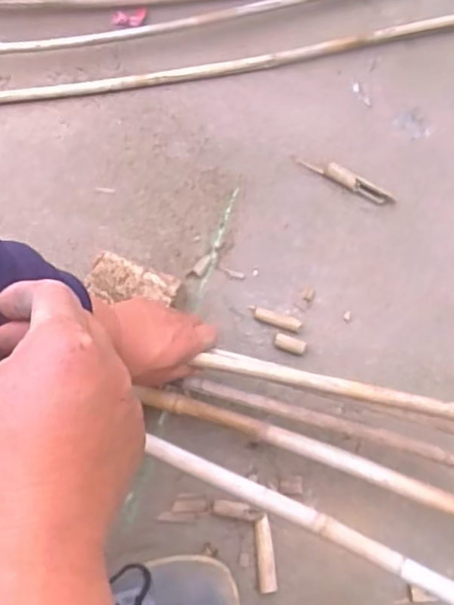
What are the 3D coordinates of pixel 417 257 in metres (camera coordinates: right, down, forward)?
(0.244, -0.058, 0.764)

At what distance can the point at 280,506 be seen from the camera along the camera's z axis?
54.3cm

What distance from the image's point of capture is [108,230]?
817 mm

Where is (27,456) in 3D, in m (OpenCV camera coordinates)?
(-0.074, 0.057, 0.229)

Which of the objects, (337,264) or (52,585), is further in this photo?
(337,264)

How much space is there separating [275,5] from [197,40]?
0.128 meters

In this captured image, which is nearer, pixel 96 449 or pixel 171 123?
pixel 96 449

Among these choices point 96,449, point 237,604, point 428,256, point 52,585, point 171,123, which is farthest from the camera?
point 171,123

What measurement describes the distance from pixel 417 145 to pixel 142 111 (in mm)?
391

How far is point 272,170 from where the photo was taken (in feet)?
2.708

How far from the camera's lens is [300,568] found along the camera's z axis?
0.664m

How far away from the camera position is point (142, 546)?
68.9 centimetres

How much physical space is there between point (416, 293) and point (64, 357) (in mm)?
587

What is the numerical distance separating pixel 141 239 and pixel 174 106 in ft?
0.703

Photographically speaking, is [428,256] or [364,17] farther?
[364,17]

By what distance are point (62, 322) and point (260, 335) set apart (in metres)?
0.497

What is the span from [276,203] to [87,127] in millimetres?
299

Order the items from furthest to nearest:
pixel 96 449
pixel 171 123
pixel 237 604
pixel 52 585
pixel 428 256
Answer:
1. pixel 171 123
2. pixel 428 256
3. pixel 237 604
4. pixel 96 449
5. pixel 52 585

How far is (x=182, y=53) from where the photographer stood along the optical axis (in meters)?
0.876

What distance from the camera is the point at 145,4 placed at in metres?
0.915

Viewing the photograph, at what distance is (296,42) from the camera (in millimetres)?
852

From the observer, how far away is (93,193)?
2.730 ft

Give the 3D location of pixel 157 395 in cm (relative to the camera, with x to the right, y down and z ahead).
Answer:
(-7.6, 10.1, 66.5)
